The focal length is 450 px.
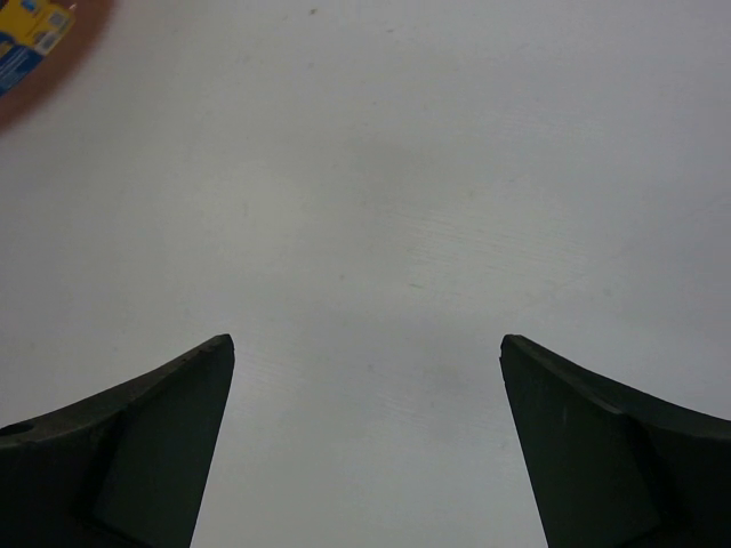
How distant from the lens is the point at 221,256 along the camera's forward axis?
389 mm

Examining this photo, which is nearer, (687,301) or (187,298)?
(687,301)

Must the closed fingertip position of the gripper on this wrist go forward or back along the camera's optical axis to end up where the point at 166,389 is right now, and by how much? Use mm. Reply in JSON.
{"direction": "back", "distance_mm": 48}

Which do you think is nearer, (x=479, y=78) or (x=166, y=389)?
(x=166, y=389)

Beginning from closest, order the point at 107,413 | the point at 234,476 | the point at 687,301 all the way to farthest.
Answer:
1. the point at 107,413
2. the point at 687,301
3. the point at 234,476

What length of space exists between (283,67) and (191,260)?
7.31 inches

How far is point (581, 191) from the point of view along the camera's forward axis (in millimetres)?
354

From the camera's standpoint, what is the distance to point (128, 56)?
0.402 m

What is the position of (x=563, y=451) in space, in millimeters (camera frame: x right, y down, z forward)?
(44, 40, 103)

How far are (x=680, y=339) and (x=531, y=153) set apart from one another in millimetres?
184

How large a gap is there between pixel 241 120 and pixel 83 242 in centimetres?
18.3

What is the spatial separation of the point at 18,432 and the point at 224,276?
1.055 ft

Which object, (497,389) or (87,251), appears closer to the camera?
(497,389)

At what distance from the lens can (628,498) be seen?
0.077 metres

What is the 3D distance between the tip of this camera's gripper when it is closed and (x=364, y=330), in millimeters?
224

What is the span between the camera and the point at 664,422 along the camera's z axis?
74mm

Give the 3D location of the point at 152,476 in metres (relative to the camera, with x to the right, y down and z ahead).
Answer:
(-0.046, 0.042, 0.094)

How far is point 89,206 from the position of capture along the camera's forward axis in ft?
1.328

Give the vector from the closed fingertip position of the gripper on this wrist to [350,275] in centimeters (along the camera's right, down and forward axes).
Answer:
(-1.6, -2.4, 22.6)

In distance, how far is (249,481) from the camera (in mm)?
381

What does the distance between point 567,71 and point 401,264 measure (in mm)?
204

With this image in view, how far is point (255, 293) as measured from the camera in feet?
1.260

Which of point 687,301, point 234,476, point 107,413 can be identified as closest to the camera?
point 107,413

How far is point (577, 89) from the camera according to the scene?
356 mm

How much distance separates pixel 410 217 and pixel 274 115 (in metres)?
0.147

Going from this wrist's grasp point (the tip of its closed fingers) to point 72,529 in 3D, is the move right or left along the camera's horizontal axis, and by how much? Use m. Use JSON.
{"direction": "left", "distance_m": 0.045}

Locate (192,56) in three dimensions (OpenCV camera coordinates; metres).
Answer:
(-0.159, -0.196, 0.396)
